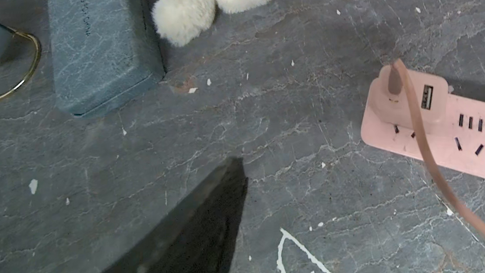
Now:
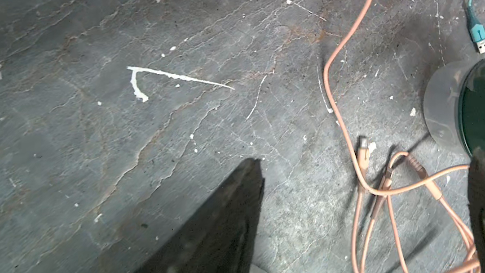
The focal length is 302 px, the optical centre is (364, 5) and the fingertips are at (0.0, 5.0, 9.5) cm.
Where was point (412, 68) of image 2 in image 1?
out of view
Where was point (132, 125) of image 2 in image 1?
out of view
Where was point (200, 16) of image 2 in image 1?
[352, 196]
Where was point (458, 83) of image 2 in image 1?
out of view
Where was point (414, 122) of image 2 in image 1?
out of view
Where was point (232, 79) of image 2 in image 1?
out of view
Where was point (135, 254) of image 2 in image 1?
out of view
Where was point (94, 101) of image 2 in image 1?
[247, 254]
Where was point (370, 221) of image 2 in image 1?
out of view
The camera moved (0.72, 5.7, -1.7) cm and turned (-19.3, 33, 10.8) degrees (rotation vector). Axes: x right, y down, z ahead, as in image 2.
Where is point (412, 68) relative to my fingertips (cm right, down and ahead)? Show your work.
Match in image 1: out of view, so can't triangulate
Estimated depth ~ 29.8 cm
Right of the camera ~ 4.8 cm
Down from the camera ~ 5.8 cm
Offset = (right, down, depth) - fingertips = (4.8, 5.8, 29.8) - (0.0, 5.0, 9.5) = (4.8, 0.8, 20.3) cm
Between the fingers? no
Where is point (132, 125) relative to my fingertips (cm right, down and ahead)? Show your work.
Match in image 1: out of view, so can't triangulate
Estimated depth ~ 20.2 cm
Right of the camera ~ -15.5 cm
Down from the camera ~ 7.5 cm
Offset = (right, down, depth) - fingertips = (-15.5, 7.5, 20.2) - (0.0, 5.0, 9.5) = (-15.5, 2.5, 10.7) cm
Between the fingers? no
